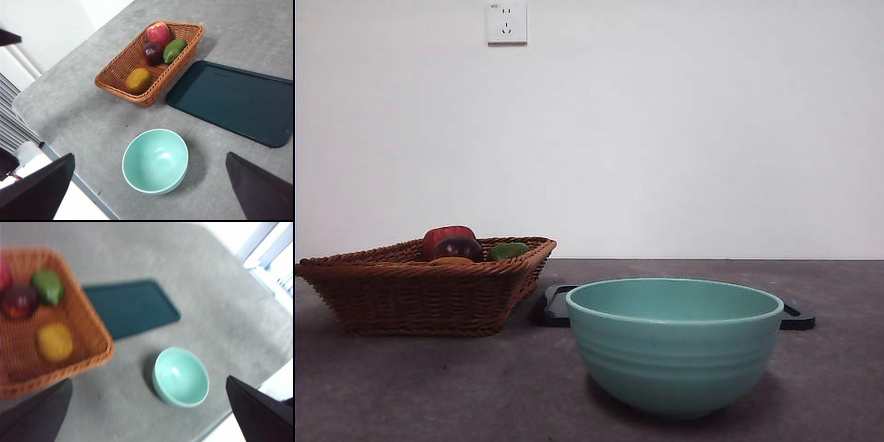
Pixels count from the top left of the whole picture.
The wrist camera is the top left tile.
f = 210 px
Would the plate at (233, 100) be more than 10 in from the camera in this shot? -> Yes
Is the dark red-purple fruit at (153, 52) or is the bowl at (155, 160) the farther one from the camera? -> The dark red-purple fruit
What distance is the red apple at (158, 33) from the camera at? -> 57.9 cm
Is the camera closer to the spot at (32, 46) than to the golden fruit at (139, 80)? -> No
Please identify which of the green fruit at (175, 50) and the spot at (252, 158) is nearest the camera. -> The spot at (252, 158)
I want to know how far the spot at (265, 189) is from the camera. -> 8.6 cm
